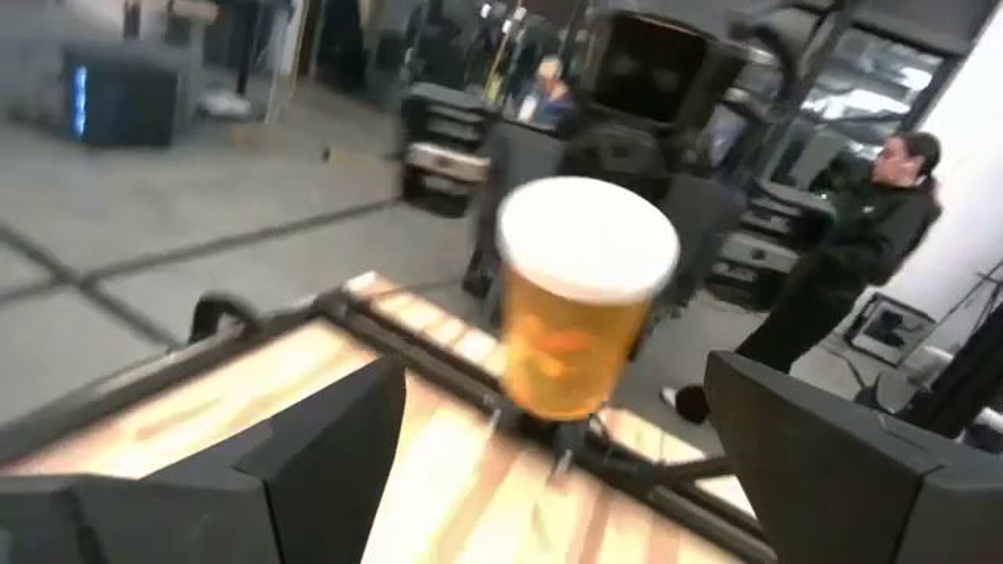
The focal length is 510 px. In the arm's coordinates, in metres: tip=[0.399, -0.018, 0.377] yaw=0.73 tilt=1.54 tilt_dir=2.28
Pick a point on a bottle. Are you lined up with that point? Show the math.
Bottle: at (579, 298)
Where the gripper would land if it went straight down: below the image
Error right in the image ≈ 0.003 m
Error up in the image ≈ 0.017 m
Image right, in the arm's axes = (cos(yaw), sin(yaw)) = (cos(0.73), sin(0.73)) = (0.745, 0.667)
Image up, in the arm's axes = (-sin(yaw), cos(yaw)) = (-0.667, 0.745)
Move = error right · image right + error up · image up = 0.003 · (0.745, 0.667) + 0.017 · (-0.667, 0.745) = (-0.009, 0.015) m
Target = tip + move = (0.399, -0.018) + (-0.009, 0.015) = (0.390, -0.003) m
Distance to move = √((-0.009)² + 0.015²) = 0.017 m
Lined up (within 0.02 m)? 0.017 < 0.02, so yes
